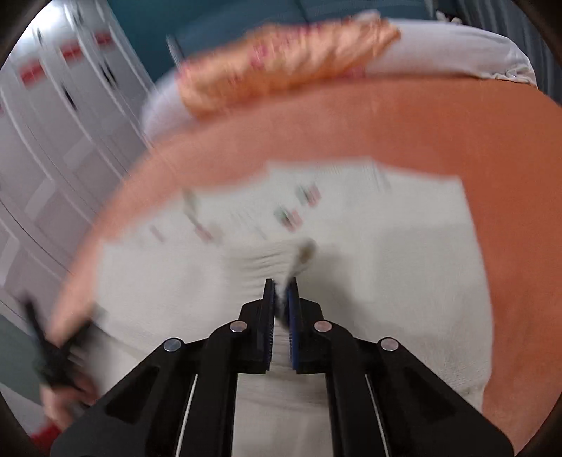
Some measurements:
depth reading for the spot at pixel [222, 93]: 61 centimeters.
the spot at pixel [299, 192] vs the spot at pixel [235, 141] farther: The spot at pixel [235, 141].
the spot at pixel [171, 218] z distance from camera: 32 centimeters.
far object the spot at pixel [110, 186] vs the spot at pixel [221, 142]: The spot at pixel [110, 186].
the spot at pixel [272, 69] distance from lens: 52 centimeters.
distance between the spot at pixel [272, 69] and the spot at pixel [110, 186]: 126 centimeters.
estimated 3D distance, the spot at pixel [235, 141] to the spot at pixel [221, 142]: 6 centimeters.
